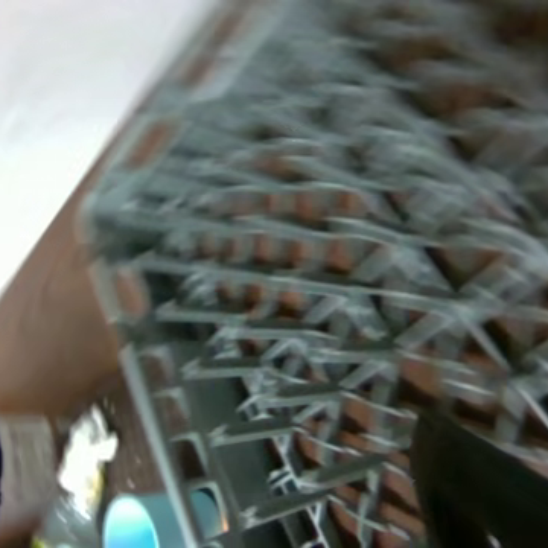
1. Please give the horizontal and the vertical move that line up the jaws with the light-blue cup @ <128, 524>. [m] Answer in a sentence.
The end effector points straight at the light-blue cup @ <128, 524> after shifting 0.073 m to the left and 0.310 m down.
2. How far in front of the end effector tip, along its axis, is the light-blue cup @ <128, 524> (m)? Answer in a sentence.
Along the tool axis, the light-blue cup @ <128, 524> sits beyond the tool tip by 0.228 m.
